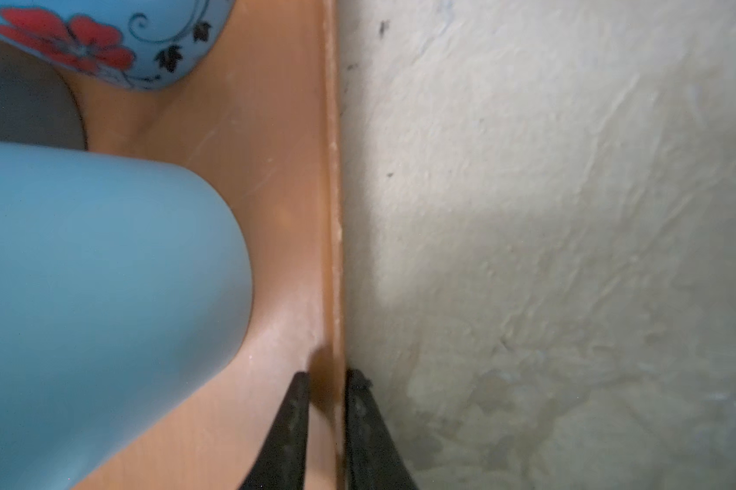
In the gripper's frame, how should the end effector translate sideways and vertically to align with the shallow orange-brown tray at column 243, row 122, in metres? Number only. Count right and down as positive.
(-0.027, -0.072)
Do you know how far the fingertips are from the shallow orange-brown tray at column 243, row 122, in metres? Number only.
0.087
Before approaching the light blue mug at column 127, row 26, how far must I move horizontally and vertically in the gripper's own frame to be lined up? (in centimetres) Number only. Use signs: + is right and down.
(-5.3, -9.7)
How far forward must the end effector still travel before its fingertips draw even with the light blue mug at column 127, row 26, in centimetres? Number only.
3.3
